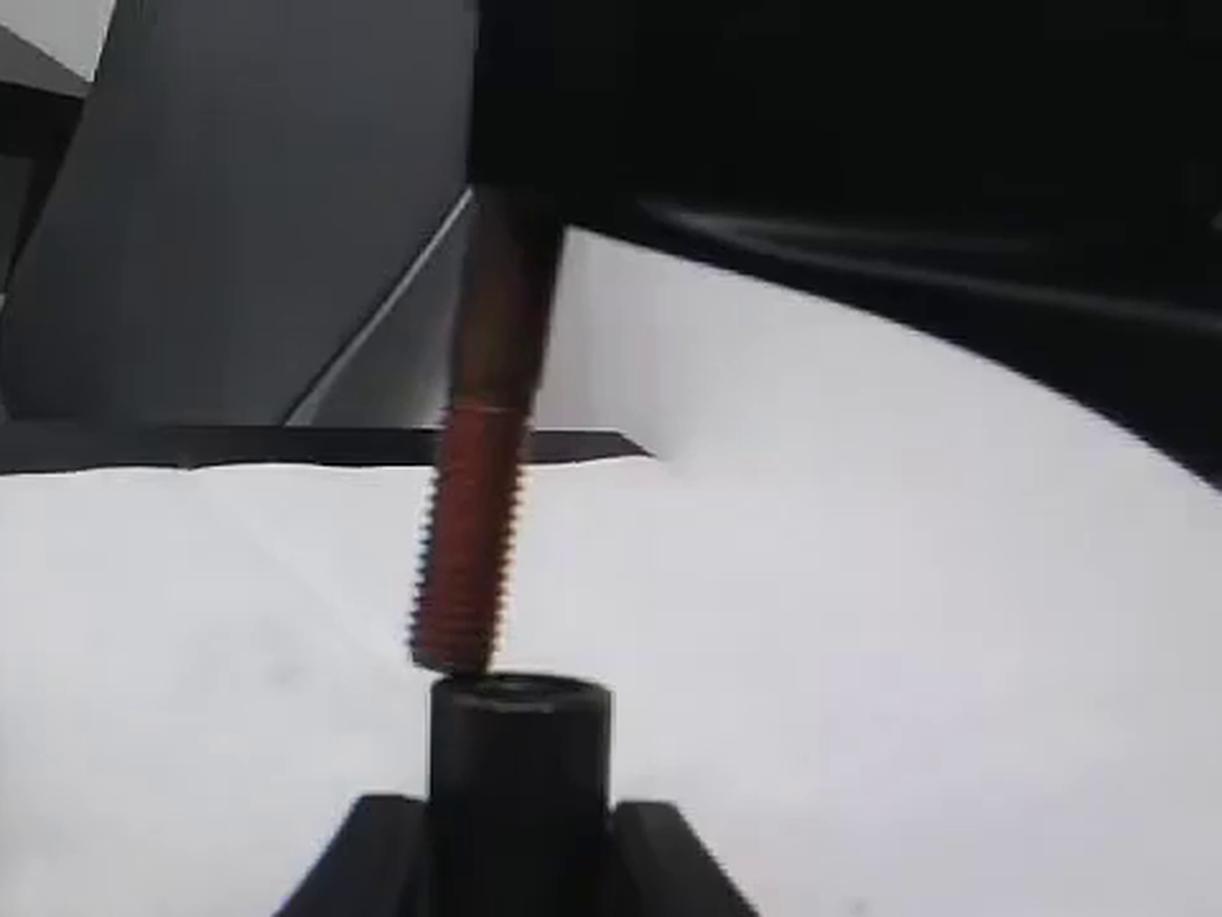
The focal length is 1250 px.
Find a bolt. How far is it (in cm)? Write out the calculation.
Position in the image: (474, 510)
Endpoints: (448, 670), (519, 215)
Apparent size = sqrt((519 - 448)^2 + (670 - 215)^2) = 461 px
Physical size: about 4.2 cm
Distance from the camera = focal length * physical size / apparent size = 1250 * 4.2 / 461 = 11.4 cm
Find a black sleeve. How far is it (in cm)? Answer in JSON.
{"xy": [520, 767], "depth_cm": 10.7}
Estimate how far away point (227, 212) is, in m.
0.965
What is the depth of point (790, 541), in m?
0.797
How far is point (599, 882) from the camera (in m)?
0.111
